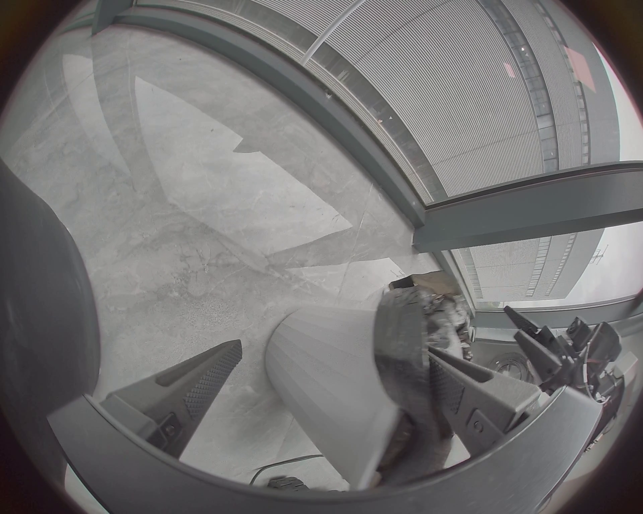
**how about pixel (360, 214), is it farther than 100 centimetres from the camera
Return a boolean.**
False

**Depth ordering question: pixel (278, 113) in front of pixel (187, 148) relative to the camera? Return a boolean.**
False

**Checking: how far is pixel (229, 325) from my camera right now? I need it in cm. Roughly is fine.**
Estimated at 23 centimetres.

**Work out how far pixel (286, 173) is from the camera's viewpoint. I need it in cm. Roughly is fine.**
Looks like 32 centimetres.

**How far into the scene is pixel (296, 235), counting from the camera? I need it in cm. Roughly is fine.**
It's 32 centimetres away.

**So how far is pixel (229, 325) from pixel (267, 203)? I need it in cm. Roughly is fine.**
That's roughly 21 centimetres.

**Compute the depth of pixel (267, 203) in camera coordinates. I need it in cm. Roughly is fine.**
Approximately 29 centimetres.

